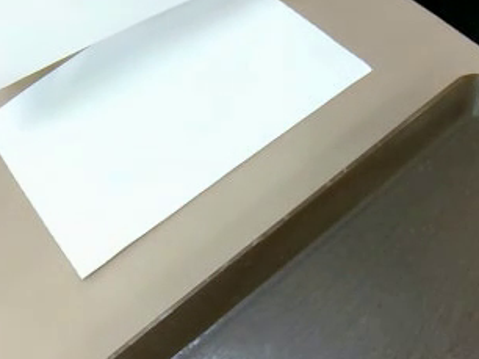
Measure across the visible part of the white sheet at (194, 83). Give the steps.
Real span: about 29.9 cm
Edge pixels: (30, 201), (294, 12)
Span in pixels = sqrt((294 - 30)^2 + (201 - 12)^2) = 325 px
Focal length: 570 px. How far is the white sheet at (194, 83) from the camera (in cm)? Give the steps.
Depth = focal length * real span / span in pixels = 570 * 29.9 / 325 = 52.4 cm
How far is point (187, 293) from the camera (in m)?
0.384
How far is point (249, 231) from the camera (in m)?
0.421
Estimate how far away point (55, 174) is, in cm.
48.7
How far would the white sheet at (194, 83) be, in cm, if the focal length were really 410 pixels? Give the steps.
Depth = focal length * real span / span in pixels = 410 * 29.9 / 325 = 37.7 cm
